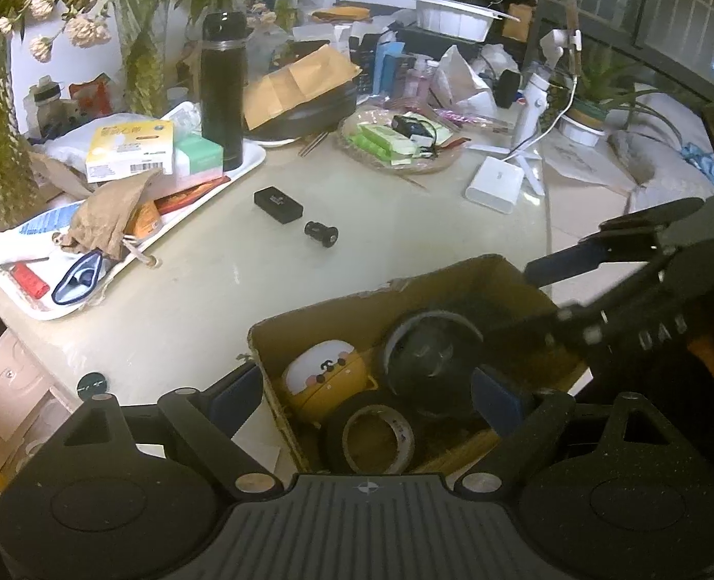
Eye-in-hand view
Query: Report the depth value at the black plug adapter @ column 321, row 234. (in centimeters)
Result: 43.0 cm.
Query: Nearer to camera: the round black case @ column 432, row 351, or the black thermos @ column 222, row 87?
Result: The round black case.
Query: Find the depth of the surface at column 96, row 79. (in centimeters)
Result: 63.3 cm.
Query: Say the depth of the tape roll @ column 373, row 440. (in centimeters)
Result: 25.1 cm.
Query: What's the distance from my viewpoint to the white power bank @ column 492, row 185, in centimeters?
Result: 56.5 cm.
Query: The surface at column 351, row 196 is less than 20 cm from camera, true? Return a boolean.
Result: False
